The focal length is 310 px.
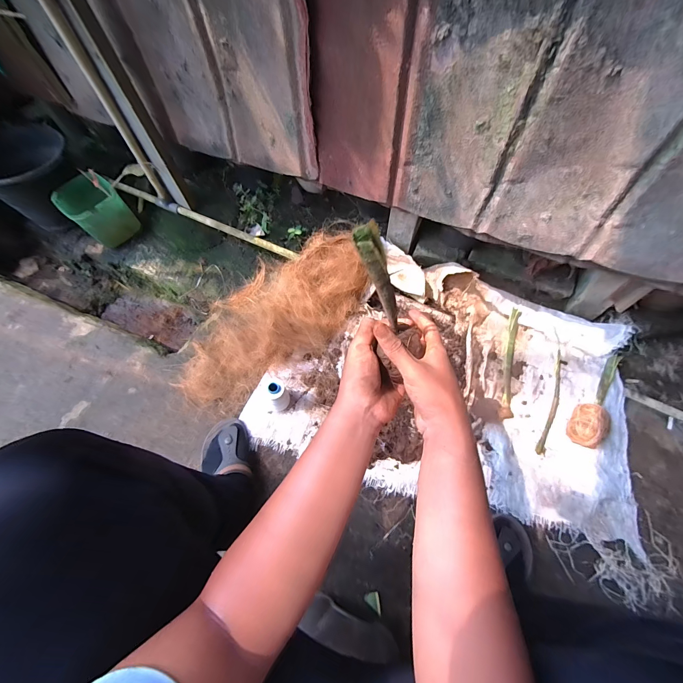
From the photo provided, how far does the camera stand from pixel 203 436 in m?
0.732

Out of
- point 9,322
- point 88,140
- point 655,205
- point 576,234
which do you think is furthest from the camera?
point 88,140

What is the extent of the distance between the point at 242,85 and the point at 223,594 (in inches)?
33.56

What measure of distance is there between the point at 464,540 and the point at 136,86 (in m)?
1.037

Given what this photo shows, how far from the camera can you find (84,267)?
1.036 m

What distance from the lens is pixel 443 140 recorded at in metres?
0.565

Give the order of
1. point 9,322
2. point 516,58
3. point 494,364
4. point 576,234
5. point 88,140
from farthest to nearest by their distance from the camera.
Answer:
point 88,140 → point 9,322 → point 494,364 → point 576,234 → point 516,58

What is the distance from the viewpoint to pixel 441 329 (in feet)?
2.776

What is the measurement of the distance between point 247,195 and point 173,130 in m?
0.238

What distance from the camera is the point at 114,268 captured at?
102.7 centimetres

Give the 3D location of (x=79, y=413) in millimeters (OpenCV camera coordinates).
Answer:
(-657, 180, 782)

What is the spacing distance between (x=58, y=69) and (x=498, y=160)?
1.063 m

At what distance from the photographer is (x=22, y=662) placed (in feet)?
0.798

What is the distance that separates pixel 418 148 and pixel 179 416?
2.592 ft

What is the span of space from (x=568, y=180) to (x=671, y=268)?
25.4cm

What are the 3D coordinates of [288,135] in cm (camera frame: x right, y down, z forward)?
(-11.5, -45.0, 68.3)

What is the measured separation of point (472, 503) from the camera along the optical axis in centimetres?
29.7

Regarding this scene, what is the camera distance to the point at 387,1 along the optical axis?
0.449m

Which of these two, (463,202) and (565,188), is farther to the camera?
(463,202)

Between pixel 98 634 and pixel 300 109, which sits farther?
pixel 300 109

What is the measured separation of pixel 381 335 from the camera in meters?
0.344

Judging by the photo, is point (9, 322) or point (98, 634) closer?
point (98, 634)

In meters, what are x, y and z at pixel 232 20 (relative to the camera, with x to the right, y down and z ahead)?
(-0.195, -0.575, 0.560)
